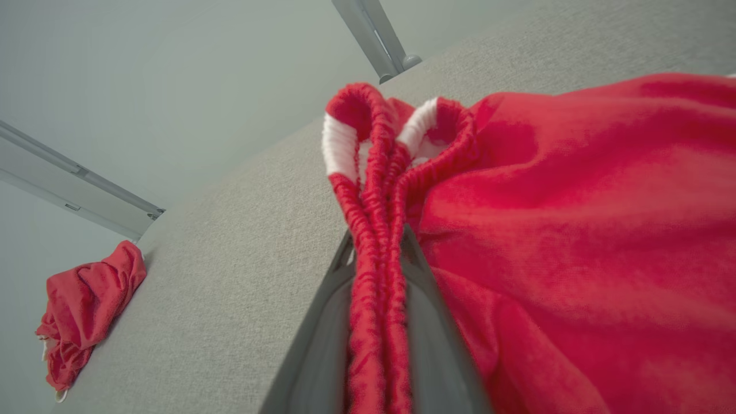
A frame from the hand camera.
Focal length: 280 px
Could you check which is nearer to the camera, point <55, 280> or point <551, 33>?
point <551, 33>
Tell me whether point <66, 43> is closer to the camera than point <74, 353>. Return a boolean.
False
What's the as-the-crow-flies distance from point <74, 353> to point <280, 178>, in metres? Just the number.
0.365
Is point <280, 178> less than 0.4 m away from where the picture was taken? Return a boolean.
True
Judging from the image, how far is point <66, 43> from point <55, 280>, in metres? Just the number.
0.507
